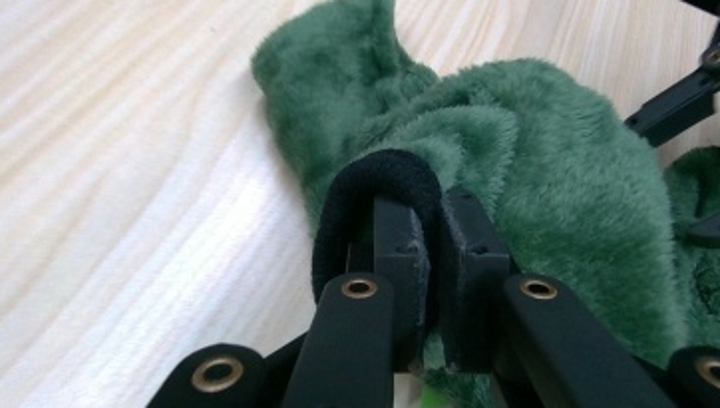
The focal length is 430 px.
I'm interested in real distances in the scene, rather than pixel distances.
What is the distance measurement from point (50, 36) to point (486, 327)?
230 mm

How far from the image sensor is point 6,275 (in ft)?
0.509

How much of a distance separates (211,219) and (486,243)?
12.4 centimetres

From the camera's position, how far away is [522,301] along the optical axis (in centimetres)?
6.7

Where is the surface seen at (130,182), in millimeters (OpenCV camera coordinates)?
(-91, -9, 176)

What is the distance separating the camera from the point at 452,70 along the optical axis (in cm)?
22.8

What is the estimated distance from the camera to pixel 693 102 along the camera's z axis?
6.33 inches

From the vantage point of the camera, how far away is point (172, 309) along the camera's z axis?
0.156m

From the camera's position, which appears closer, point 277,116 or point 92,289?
point 92,289

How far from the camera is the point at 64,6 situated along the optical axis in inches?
8.39

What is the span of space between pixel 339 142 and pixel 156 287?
87mm

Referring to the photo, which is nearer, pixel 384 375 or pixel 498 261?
pixel 384 375

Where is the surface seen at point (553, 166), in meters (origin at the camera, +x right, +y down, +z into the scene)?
(0.056, -0.011, 0.121)

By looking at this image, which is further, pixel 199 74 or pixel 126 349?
pixel 199 74

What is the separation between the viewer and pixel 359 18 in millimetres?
194

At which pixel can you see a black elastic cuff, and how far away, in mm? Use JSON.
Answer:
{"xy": [380, 180], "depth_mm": 99}

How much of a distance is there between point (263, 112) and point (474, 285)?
0.149 meters

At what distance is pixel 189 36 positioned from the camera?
0.215 meters
